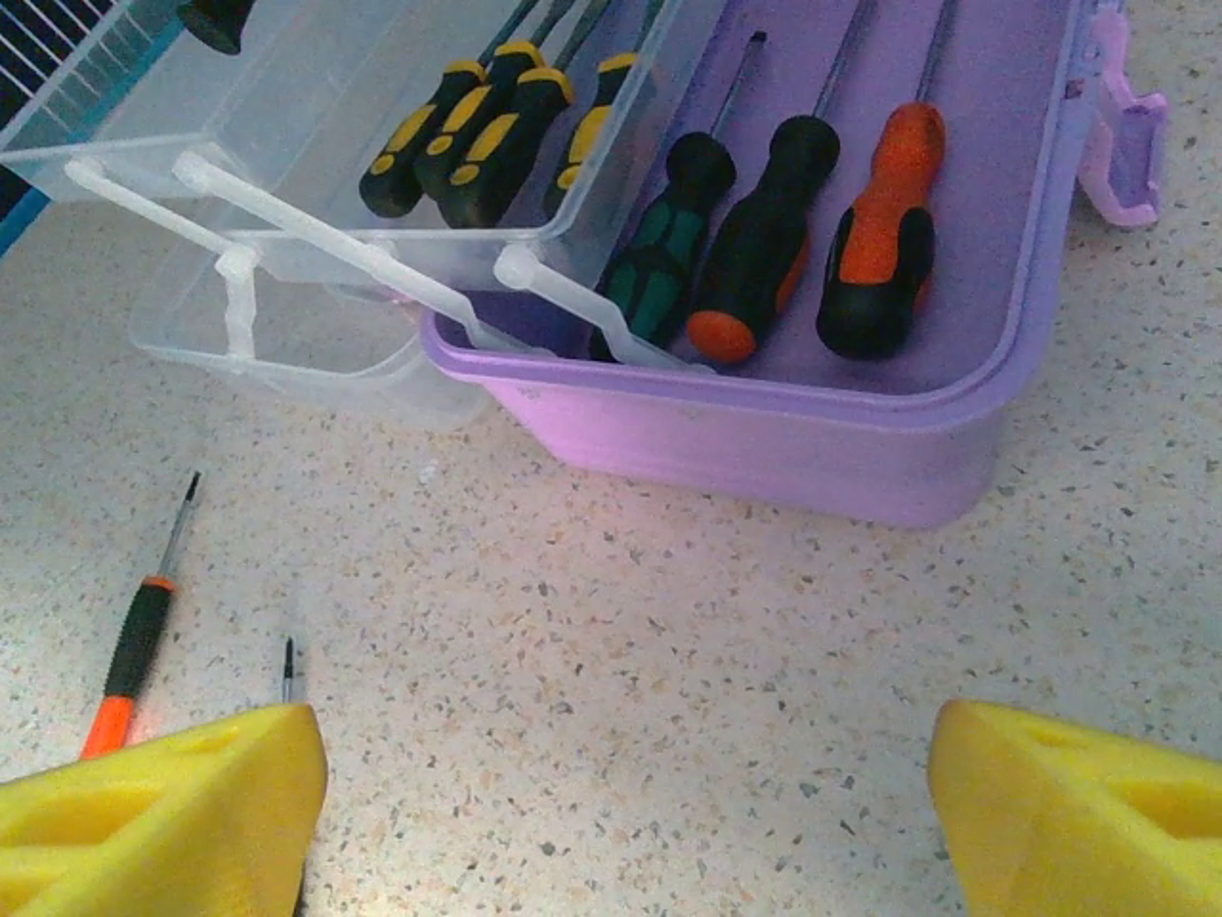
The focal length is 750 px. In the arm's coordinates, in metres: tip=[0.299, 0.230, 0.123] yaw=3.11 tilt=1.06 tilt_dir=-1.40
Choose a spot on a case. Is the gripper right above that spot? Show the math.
Case: at (764, 449)
Going straight down, the gripper lands at: (779, 839)
Offset right in the image ≈ 0.014 m
Offset up in the image ≈ 0.080 m
Image right, in the arm's axes = (cos(yaw), sin(yaw)) = (cos(3.11), sin(3.11)) = (-1.000, 0.032)
Image up, in the arm's axes = (-sin(yaw), cos(yaw)) = (-0.032, -1.000)
Move = offset right × image right + offset up × image up = 0.014 × (-1.000, 0.032) + 0.080 × (-0.032, -1.000) = (-0.017, -0.080) m
New position = tip + move = (0.299, 0.230) + (-0.017, -0.080) = (0.282, 0.150) m
Length of the move = √((-0.017)² + (-0.080)²) = 0.082 m
Lined up (within 0.02 m)? 0.082 ≥ 0.02, so no
